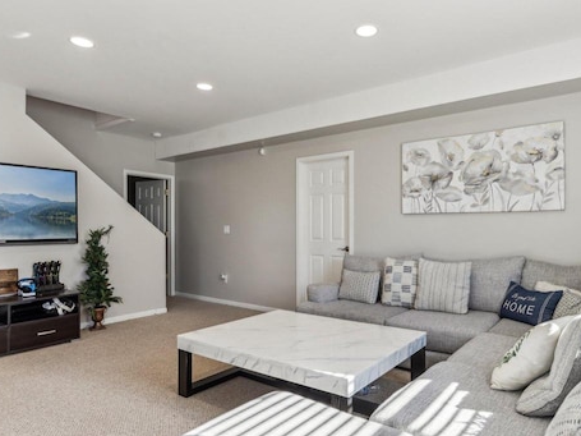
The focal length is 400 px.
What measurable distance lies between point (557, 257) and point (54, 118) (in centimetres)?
568

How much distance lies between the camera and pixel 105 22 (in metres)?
2.87

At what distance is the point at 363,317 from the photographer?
3305 mm

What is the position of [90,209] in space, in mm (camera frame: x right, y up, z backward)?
(-2236, 92, -4819)

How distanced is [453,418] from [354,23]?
7.97ft

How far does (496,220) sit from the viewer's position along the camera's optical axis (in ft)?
11.5

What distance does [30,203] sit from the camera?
4.23m

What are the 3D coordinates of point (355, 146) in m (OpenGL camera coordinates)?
(0.74, 0.79, -4.46)

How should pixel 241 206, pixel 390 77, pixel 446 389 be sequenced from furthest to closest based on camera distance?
pixel 241 206, pixel 390 77, pixel 446 389

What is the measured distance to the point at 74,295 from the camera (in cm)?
433

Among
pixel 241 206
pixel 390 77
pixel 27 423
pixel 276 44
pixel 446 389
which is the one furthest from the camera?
pixel 241 206

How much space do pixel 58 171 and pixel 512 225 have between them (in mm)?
4470

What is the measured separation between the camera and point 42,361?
359cm

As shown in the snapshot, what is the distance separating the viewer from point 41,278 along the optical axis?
428cm

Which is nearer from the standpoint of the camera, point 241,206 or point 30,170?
point 30,170

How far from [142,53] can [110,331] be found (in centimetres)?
289

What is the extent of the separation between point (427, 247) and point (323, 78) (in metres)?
1.89

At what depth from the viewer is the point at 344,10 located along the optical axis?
8.45 feet

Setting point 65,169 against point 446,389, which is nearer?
point 446,389

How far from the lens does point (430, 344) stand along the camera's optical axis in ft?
9.40

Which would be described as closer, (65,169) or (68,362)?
(68,362)

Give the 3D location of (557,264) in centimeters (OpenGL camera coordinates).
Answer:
(223, -38, -316)

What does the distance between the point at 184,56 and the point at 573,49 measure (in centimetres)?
296
